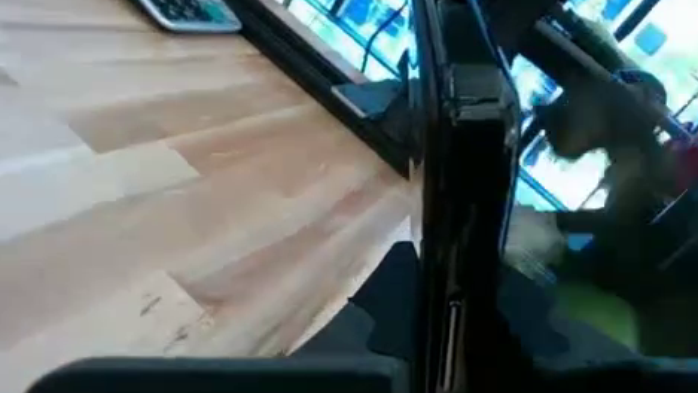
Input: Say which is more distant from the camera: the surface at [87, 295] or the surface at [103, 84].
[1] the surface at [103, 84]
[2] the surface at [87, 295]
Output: 1
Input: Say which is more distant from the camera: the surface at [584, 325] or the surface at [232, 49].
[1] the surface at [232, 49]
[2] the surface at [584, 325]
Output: 1
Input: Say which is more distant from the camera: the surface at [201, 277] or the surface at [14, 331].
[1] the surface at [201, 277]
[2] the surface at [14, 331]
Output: 1
